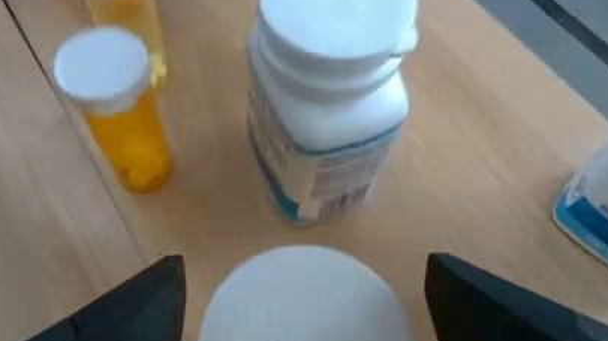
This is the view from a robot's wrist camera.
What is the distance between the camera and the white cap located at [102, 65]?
12.8 centimeters
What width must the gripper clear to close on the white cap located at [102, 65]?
2.5 centimeters
